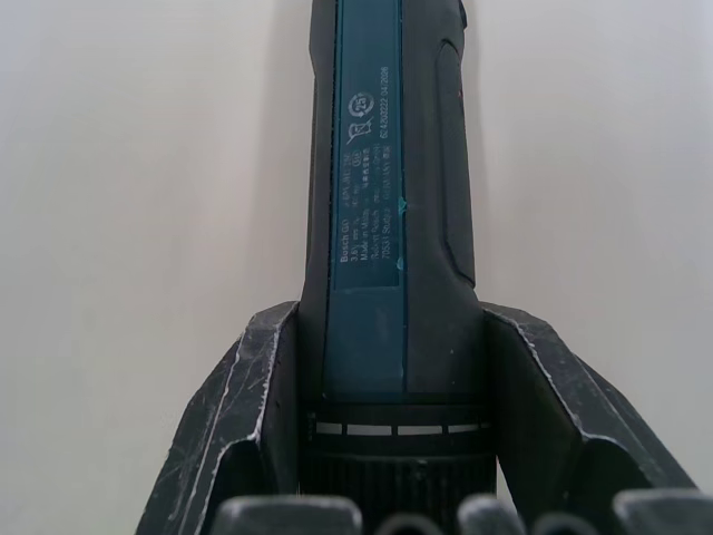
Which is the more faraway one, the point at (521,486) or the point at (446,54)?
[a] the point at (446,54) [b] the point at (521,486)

[a]

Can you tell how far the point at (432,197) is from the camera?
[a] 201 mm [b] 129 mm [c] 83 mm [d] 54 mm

[c]

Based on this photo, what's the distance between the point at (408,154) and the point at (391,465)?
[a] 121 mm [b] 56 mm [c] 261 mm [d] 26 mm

[b]

